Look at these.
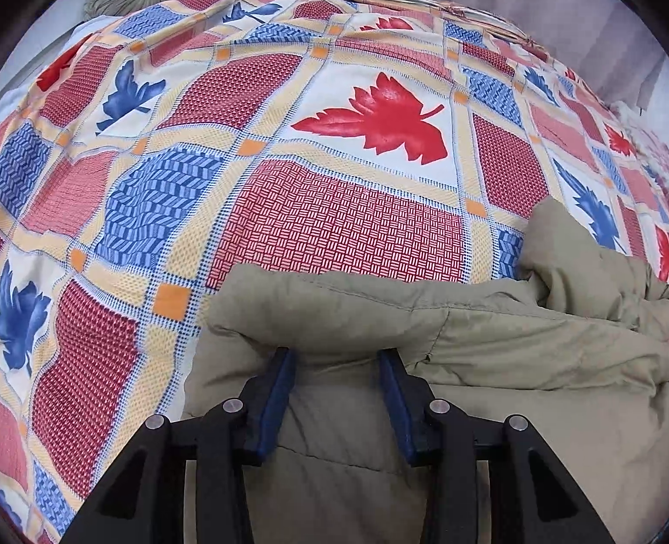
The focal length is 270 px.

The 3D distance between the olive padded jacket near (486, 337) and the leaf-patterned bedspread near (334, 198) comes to 4.6 inches.
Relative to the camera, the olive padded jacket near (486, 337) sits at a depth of 4.2 inches.
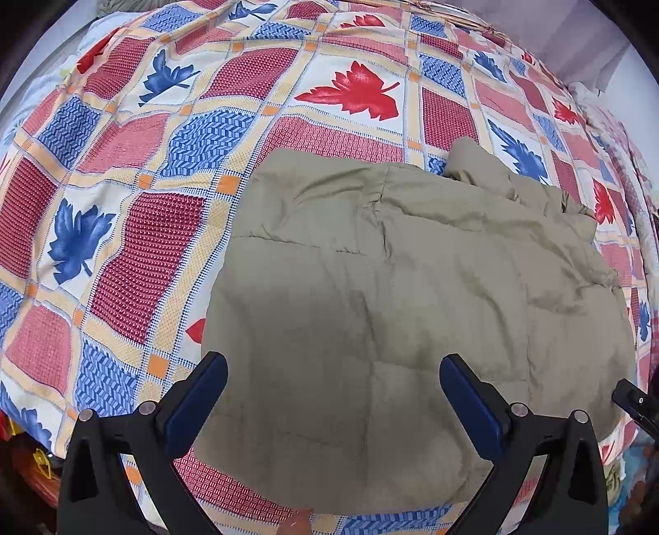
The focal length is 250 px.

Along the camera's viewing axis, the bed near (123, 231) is 7.7 inches out.
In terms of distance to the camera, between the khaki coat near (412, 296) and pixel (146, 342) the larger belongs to pixel (146, 342).
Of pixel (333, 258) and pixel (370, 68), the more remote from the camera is pixel (370, 68).
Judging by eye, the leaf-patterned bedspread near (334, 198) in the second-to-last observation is 6.5 inches from the camera.
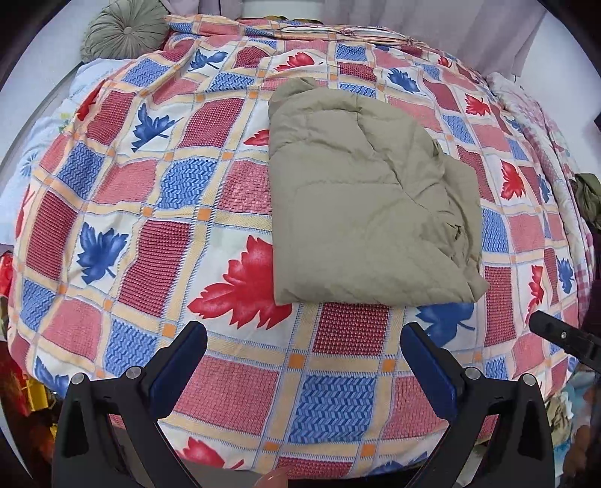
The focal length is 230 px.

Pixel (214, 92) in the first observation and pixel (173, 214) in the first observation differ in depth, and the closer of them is pixel (173, 214) in the first observation.
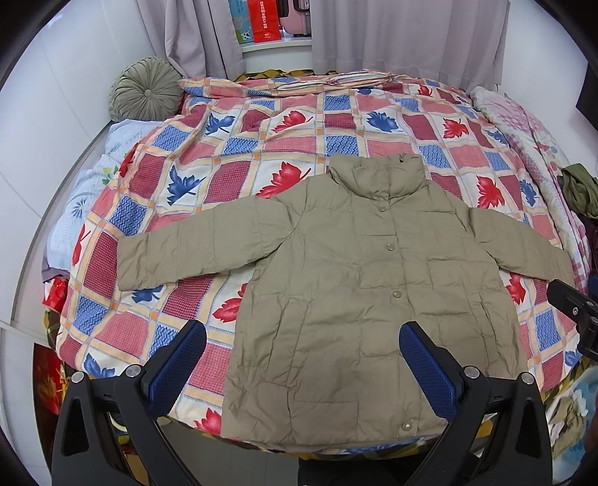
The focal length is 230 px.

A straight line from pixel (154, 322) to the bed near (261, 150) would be 19.9 inches long.
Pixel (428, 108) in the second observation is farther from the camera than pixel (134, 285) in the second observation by 4.4 inches.
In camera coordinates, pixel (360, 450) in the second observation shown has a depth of 5.0 inches.
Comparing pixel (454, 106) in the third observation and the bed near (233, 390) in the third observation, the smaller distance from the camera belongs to the bed near (233, 390) in the third observation.
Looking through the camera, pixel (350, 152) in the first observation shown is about 7.6 inches away.
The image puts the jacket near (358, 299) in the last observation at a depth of 14.9 inches.
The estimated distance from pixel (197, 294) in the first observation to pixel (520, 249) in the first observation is 8.7 inches.
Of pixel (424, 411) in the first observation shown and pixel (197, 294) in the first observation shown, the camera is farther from pixel (197, 294) in the first observation shown.
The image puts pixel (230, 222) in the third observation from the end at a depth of 8.3 inches.
